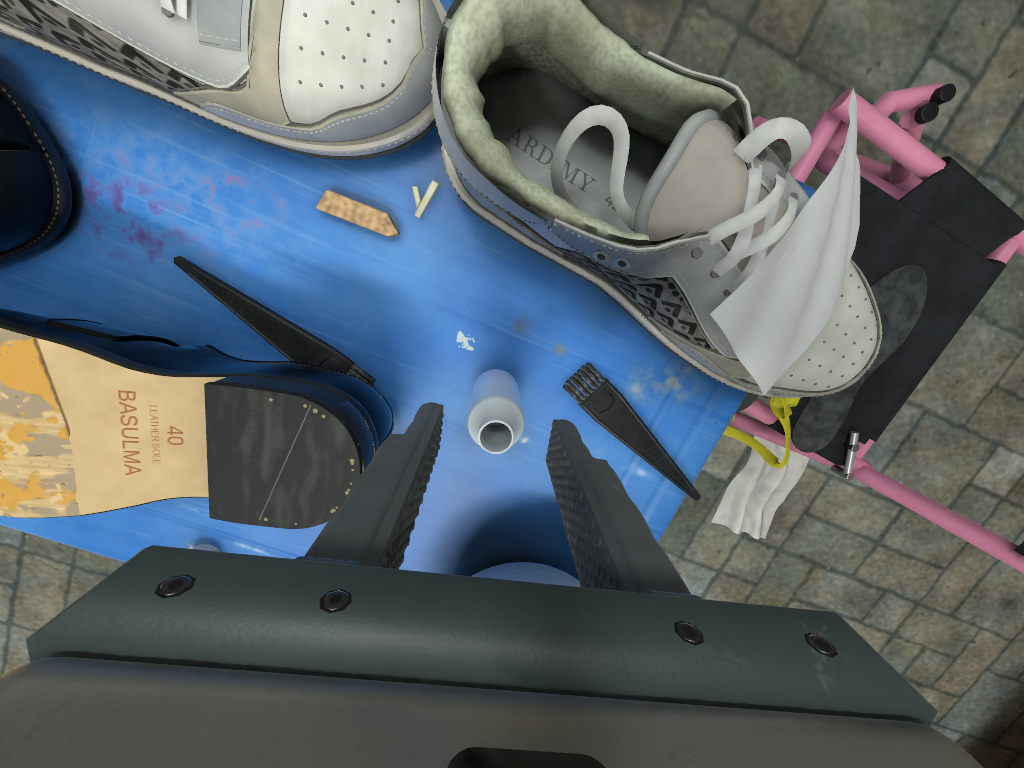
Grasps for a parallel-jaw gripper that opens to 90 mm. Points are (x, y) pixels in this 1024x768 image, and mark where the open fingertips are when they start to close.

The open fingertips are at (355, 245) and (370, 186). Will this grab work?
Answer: Yes

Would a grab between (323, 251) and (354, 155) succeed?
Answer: No

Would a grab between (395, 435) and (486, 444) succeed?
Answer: No

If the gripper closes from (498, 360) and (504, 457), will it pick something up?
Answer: Yes

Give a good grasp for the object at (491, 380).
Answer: [[448, 410], [541, 411]]

